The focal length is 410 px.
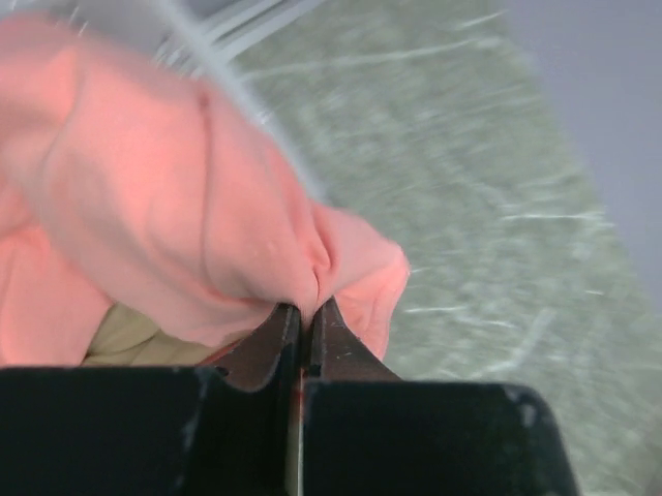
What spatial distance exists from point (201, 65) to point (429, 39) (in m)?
0.302

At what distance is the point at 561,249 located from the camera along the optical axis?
53.9cm

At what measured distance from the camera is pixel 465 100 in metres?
0.475

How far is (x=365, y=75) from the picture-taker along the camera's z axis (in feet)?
1.389

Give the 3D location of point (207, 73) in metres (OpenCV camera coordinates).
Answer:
(-0.079, -0.115, 0.262)

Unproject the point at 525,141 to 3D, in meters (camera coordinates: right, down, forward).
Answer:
(0.250, -0.140, 0.512)

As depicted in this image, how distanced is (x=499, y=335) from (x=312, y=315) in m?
0.444

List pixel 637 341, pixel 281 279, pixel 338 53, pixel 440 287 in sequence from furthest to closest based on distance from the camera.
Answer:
pixel 637 341, pixel 440 287, pixel 338 53, pixel 281 279

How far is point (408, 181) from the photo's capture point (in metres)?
0.444

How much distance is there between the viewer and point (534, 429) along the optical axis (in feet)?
0.102

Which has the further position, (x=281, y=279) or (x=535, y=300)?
(x=535, y=300)

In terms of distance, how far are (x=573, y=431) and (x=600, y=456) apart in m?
0.073

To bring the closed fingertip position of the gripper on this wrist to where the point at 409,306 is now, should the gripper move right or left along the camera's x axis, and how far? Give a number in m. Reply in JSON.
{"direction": "right", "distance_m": 0.093}

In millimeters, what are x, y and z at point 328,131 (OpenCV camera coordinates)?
(-1, -120, 408)

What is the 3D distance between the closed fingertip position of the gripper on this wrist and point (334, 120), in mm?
301

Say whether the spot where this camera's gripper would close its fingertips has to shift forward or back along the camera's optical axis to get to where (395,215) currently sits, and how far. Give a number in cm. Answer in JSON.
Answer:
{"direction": "forward", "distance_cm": 28.9}

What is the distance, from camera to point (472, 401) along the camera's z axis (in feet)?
0.106

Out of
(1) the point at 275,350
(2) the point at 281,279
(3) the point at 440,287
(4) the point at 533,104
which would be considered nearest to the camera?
(1) the point at 275,350

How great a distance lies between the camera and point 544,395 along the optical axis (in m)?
0.529

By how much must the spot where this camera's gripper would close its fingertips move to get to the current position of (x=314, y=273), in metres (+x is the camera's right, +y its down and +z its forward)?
(0.001, -0.010, -0.006)

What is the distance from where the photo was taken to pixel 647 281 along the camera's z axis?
59.9 centimetres

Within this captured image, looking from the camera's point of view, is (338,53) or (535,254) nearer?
(338,53)

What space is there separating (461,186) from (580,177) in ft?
0.687

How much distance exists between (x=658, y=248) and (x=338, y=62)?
0.501 meters

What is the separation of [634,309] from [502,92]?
390 mm

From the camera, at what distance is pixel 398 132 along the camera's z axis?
1.440 feet

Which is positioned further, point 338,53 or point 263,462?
point 338,53
